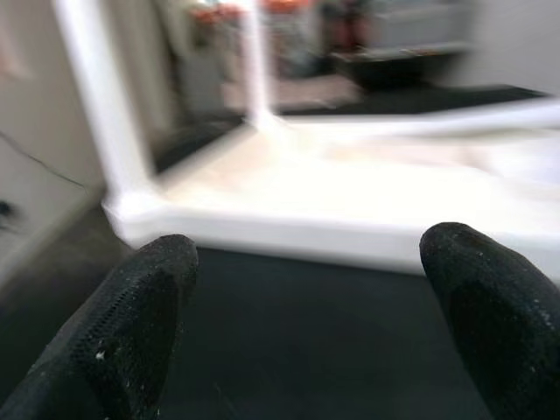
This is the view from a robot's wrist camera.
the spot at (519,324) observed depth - 0.064 m
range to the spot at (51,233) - 0.397 m
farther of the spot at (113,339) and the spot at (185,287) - The spot at (185,287)
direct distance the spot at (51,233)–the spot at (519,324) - 0.448 m
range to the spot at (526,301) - 0.063 m
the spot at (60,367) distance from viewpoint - 0.056 m
